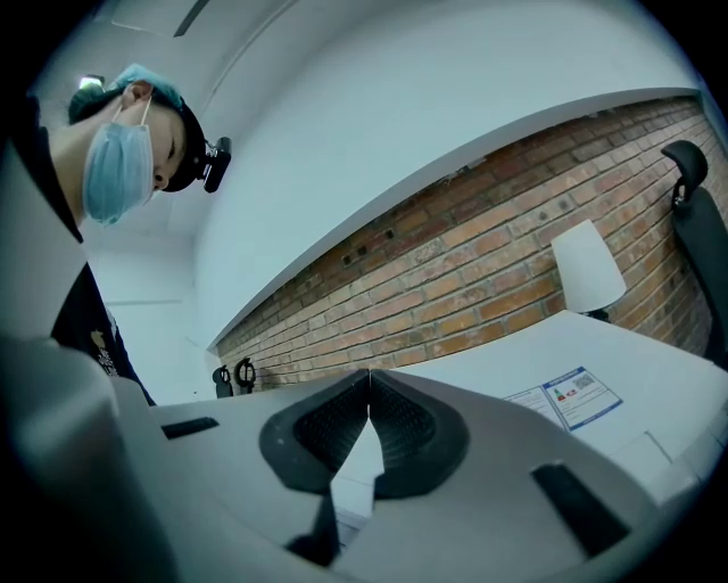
Operator: Along the camera's viewing axis, how much farther is pixel 232,378 than pixel 464,177 (centimeters)?
Robot: 94 cm
Operator: Find the distance between pixel 217,248 and the camera. Report lengths in centimeters.
Robot: 116 cm
Operator: Guess how far pixel 217,361 is from the lens. Report lengths in centimeters.
Robot: 166 cm
Operator: Which is the more faraway one, pixel 509,199 or pixel 280,166?
Robot: pixel 280,166
Operator: What's the camera depth reading for pixel 415,154 (centimeters)?
Robot: 38 cm
